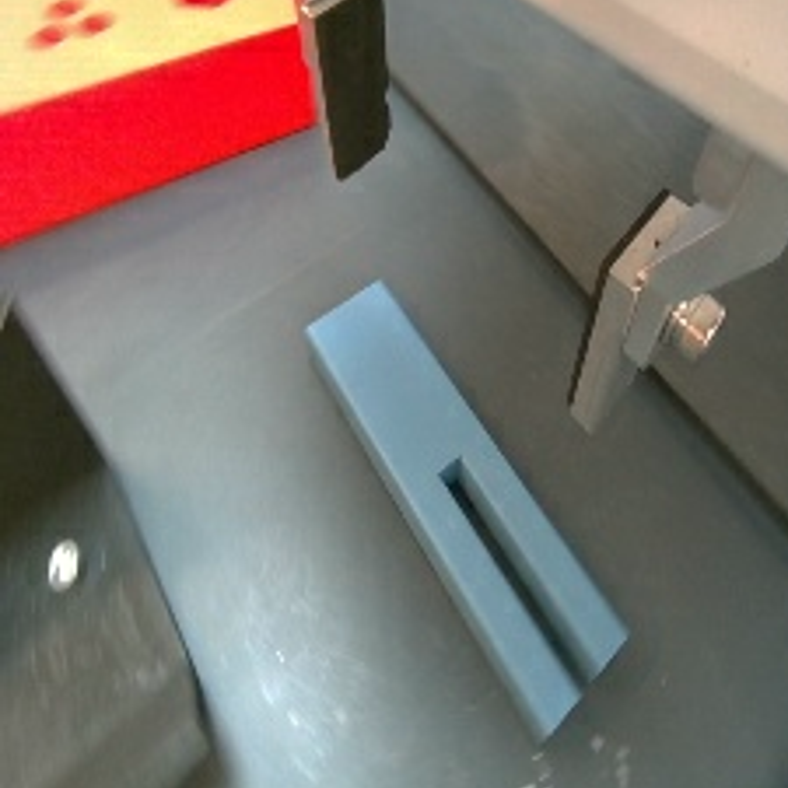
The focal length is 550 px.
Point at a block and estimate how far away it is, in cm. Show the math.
Position in the image: (530, 604)
Endpoints: (419, 534), (515, 477)
Apparent size = √((515 - 419)² + (534 - 477)²) = 112 px
Physical size ≈ 4.1 cm
Distance = focal length · physical size / apparent size = 550 · 4.1 / 112 = 20.1 cm
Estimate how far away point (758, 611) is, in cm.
20.9
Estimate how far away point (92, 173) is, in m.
0.27
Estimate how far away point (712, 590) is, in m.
0.21
